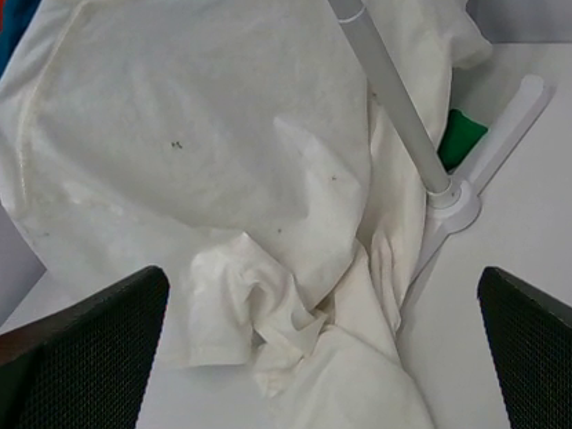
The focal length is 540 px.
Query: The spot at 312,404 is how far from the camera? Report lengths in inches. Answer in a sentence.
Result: Seen from the camera, the spot at 312,404 lies at a depth of 19.7 inches.
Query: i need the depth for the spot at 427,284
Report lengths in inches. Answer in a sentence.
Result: The spot at 427,284 appears at a camera distance of 20.6 inches.
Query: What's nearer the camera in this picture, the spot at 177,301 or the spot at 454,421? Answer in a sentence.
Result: For the spot at 177,301 versus the spot at 454,421, closer to the camera is the spot at 454,421.
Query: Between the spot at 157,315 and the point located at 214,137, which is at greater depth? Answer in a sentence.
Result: Of the spot at 157,315 and the point located at 214,137, the camera is farther from the point located at 214,137.
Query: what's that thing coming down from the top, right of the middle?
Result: a pale grey-white pole
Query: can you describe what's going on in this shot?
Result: a crumpled off-white cloth with a few small dark spots is bunched up on a white surface, next to a pale pole with a white base. a bit of green pokes out behind the pole, and there's some blue and orange in the top left corner. two dark textured gripper fingers show at the lower left and right edges.
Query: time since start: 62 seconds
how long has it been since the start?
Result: it's been 62 seconds since the start.
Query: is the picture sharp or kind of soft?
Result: it's a bit soft and grainy, but the main things are still easy to make out.
